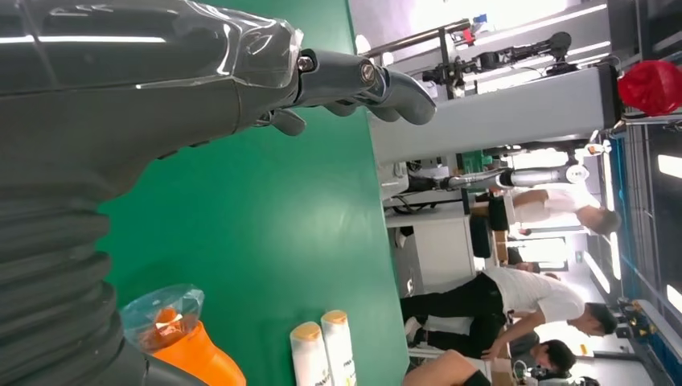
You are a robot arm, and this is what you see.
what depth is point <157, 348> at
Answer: 21.5 centimetres
